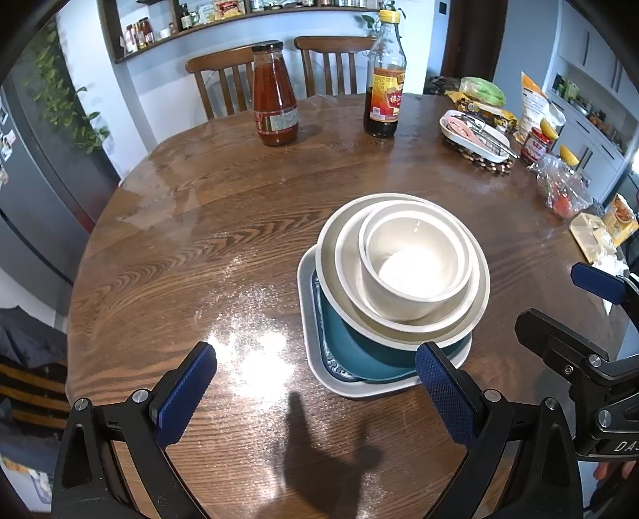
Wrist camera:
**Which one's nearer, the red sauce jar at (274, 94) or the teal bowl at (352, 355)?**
teal bowl

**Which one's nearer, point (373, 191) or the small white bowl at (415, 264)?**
small white bowl at (415, 264)

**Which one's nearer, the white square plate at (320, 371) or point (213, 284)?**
white square plate at (320, 371)

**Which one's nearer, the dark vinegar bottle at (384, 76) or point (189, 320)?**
point (189, 320)

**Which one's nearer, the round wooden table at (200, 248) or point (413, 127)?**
round wooden table at (200, 248)

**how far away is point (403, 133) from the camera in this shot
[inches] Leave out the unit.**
15.9

